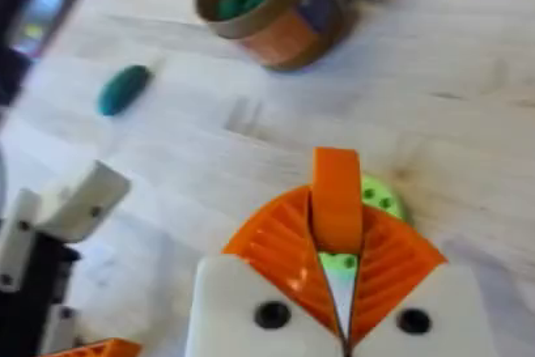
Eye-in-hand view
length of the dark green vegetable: 3.5 inches
